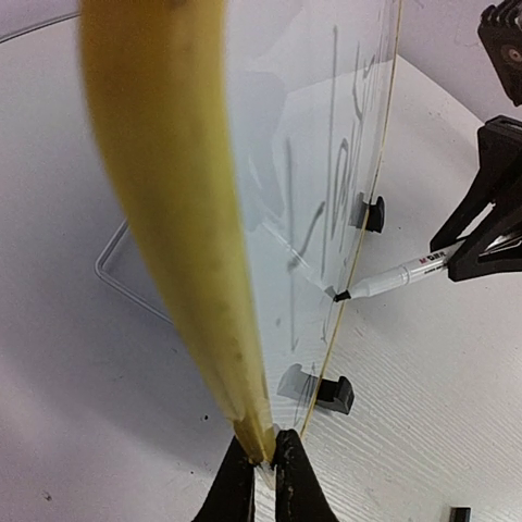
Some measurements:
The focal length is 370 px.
planar TCP move to the marker @ (432, 263): Right 3.0 in, up 0.5 in.
the marker @ (432, 263) forward offset from fingertips along the gripper's pointing direction: 3.2 in.
